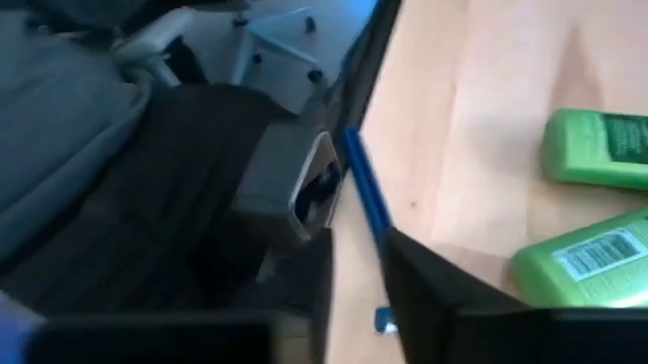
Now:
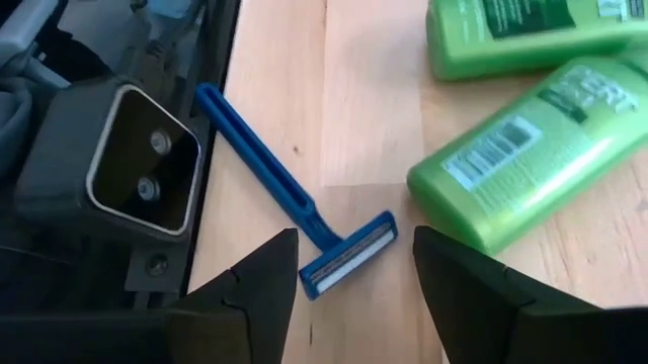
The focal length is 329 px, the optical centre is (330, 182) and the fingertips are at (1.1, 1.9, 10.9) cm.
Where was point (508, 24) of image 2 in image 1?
[627, 151]
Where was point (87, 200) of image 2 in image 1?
[291, 210]
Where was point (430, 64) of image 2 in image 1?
[542, 162]
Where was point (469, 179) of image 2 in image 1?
[577, 272]
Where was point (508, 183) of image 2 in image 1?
[612, 284]
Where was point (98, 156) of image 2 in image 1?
[301, 181]
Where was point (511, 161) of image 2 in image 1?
[617, 267]
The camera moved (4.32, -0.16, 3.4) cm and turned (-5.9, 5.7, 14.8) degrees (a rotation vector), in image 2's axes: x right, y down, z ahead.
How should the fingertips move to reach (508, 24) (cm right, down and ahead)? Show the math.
In image 1: (627, 151)
Lens distortion: small
Corrected for the turn = (627, 151) rotated by (5.9, -5.7, -14.8) degrees = (559, 53)
Parallax in x = 559 - 508 = 51 px
Pixels from centre = 559 - 330 = 229 px
Depth = (focal length · move right - pixels from centre · move ahead) / parallax = (329 · 4.32 - 229 · 3.4) / 51 = (1421.28 - 778.6) / 51 = 642.68 / 51 = 12.6 cm
Right of the camera = (x - centre x) · depth / focal length = (508 - 330) · 12.6 / 329 = 6.8 cm
Down from the camera = (y - centre y) · depth / focal length = (24 - 182) · 12.6 / 329 = -6.1 cm
From the fingertips = (right, down, depth) - fingertips = (6.8, -6.1, 12.6) - (1.1, 1.9, 10.9) = (5.7, -8.0, 1.7) cm
Between the fingers? no
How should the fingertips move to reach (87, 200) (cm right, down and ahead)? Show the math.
In image 1: (291, 210)
Lens distortion: small
Corrected for the turn = (291, 210) rotated by (5.9, -5.7, -14.8) degrees = (262, 190)
Parallax in x = 262 - 87 = 175 px
Pixels from centre = 262 - 330 = -68 px
Depth = (focal length · move right - pixels from centre · move ahead) / parallax = (329 · 4.32 - (-68) · 3.4) / 175 = (1421.28 - (-231.2)) / 175 = 1652.48 / 175 = 9.4 cm
Right of the camera = (x - centre x) · depth / focal length = (87 - 330) · 9.4 / 329 = -6.9 cm
Down from the camera = (y - centre y) · depth / focal length = (200 - 182) · 9.4 / 329 = 0.5 cm
From the fingertips = (right, down, depth) - fingertips = (-6.9, 0.5, 9.4) - (1.1, 1.9, 10.9) = (-8.0, -1.4, -1.5) cm
Between the fingers? no
